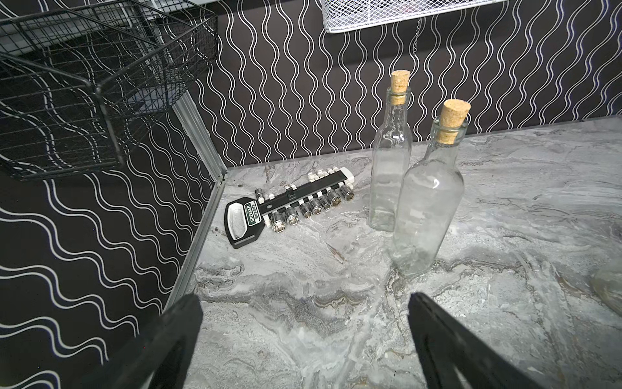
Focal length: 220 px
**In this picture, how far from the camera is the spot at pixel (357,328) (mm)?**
330 mm

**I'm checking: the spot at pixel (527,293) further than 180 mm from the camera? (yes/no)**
Yes

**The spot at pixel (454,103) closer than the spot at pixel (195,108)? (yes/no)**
Yes

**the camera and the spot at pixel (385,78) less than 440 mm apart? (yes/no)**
No

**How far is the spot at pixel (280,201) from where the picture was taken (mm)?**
517 mm

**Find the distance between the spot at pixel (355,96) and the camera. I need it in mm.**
574 mm

